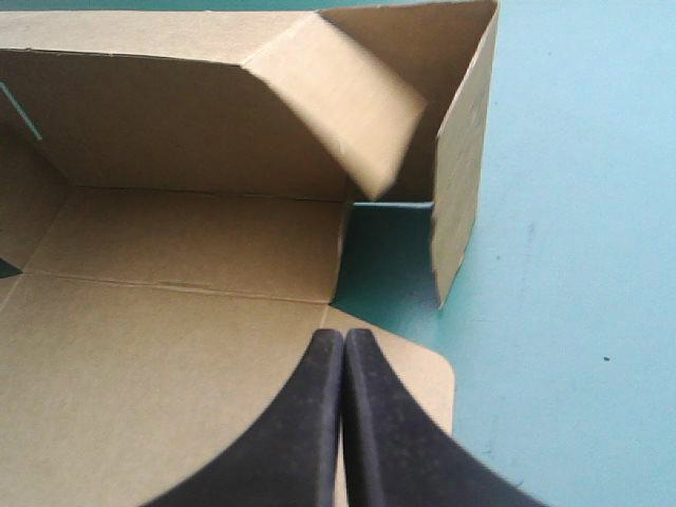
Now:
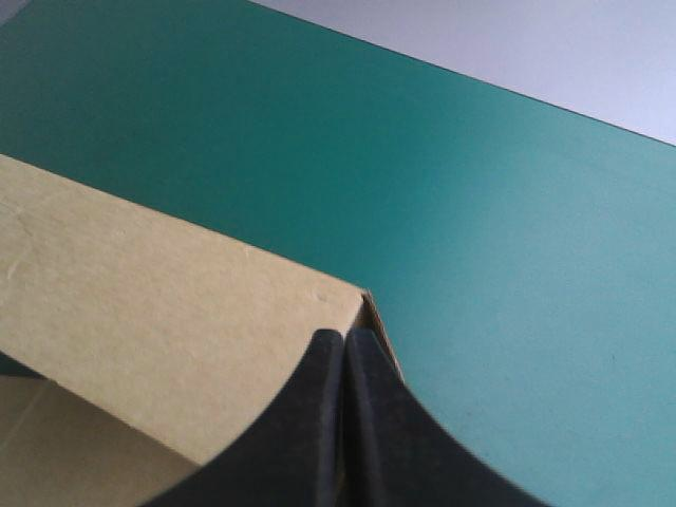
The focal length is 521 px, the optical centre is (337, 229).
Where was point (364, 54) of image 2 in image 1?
out of view
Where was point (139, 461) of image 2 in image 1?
[136, 306]
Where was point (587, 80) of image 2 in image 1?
out of view
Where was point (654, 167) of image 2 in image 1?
out of view
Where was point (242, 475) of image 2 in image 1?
on the gripper
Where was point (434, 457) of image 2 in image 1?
on the gripper
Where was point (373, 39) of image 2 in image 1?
out of view
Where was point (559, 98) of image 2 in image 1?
out of view
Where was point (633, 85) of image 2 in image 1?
out of view
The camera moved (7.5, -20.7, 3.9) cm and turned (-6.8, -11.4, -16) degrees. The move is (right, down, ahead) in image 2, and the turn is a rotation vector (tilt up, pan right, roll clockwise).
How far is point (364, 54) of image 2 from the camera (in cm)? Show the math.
In image 1: out of view, so can't triangulate
Depth ~ 61.8 cm
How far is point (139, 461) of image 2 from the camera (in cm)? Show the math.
In image 1: (136, 306)
Lens distortion: small
Corrected for the turn = (136, 306) rotated by (6.8, 11.4, 16) degrees = (243, 201)
Shift in y = 201 - 461 = -260 px
Pixels from centre = 201 - 229 = -28 px
Depth = (focal length * move down - pixels from centre * move ahead) / shift = (521 * (-20.7) - (-28) * 3.9) / (-260) = (-10784.7 - (-109.2)) / (-260) = -10675.5 / (-260) = 41.1 cm
